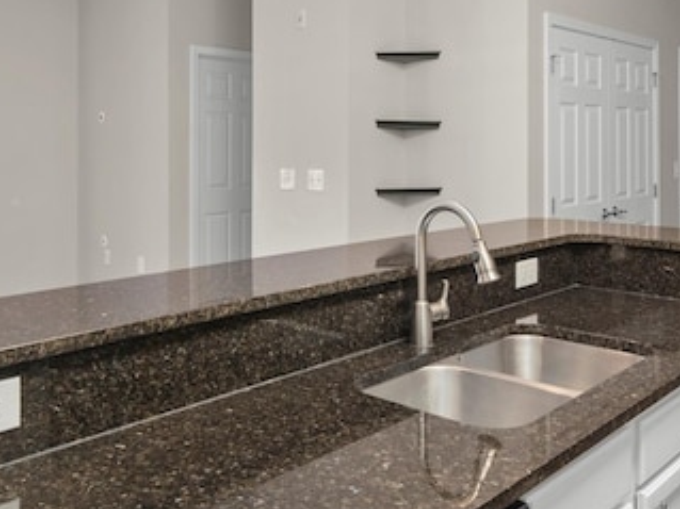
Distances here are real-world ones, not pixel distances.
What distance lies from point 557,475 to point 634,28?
4.55 m

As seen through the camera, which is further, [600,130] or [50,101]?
[50,101]

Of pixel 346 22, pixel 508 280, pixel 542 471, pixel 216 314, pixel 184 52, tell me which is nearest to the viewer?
pixel 542 471

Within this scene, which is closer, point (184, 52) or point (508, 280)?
point (508, 280)

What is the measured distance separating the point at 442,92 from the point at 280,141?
0.98m

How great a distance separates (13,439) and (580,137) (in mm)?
4090

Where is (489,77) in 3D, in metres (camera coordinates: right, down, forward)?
(0.81, -0.96, 4.31)

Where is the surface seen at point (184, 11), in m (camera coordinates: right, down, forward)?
(-1.10, -1.72, 5.52)

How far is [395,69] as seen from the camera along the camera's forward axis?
4.57m

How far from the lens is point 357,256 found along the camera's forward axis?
208cm

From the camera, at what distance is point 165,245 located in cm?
561

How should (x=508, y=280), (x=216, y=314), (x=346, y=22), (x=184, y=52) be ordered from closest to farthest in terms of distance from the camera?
(x=216, y=314) < (x=508, y=280) < (x=346, y=22) < (x=184, y=52)

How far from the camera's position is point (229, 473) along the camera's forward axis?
1174mm

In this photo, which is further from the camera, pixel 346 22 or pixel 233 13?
pixel 233 13

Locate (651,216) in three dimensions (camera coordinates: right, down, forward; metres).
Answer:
(2.12, -0.27, 5.52)

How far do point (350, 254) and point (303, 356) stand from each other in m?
0.51

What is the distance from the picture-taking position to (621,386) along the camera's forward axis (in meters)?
1.60

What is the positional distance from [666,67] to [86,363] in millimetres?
5312

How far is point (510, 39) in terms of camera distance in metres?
4.20

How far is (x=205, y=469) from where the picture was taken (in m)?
1.19

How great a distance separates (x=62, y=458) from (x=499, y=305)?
1403 mm

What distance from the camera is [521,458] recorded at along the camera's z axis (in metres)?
1.24

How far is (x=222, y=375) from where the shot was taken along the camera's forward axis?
150 cm
